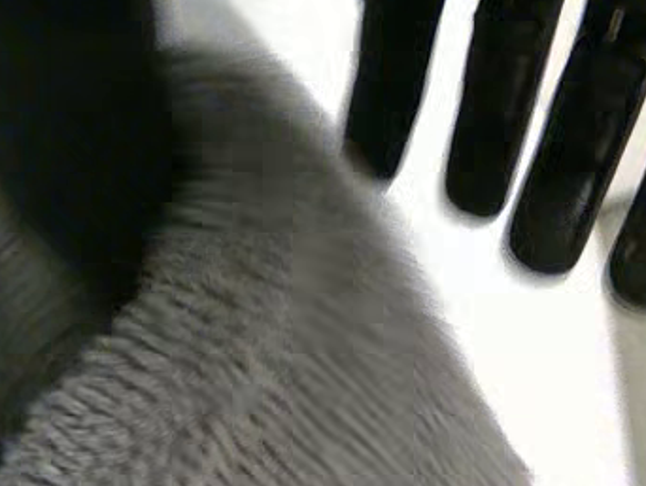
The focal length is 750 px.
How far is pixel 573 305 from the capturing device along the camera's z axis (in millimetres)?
675

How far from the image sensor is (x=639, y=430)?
690 millimetres

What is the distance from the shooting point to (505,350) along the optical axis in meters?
0.491

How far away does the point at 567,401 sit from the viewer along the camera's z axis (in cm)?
57.2

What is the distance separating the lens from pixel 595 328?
721mm
